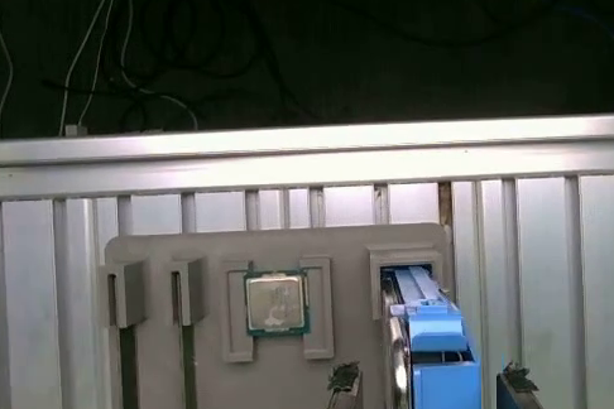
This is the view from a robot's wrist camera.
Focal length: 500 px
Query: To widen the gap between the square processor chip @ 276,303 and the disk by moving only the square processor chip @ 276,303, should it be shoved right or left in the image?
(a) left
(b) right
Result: a
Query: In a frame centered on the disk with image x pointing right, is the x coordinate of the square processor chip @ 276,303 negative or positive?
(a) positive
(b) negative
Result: b
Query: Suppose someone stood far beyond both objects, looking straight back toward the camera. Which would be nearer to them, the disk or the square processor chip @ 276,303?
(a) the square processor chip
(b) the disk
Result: a
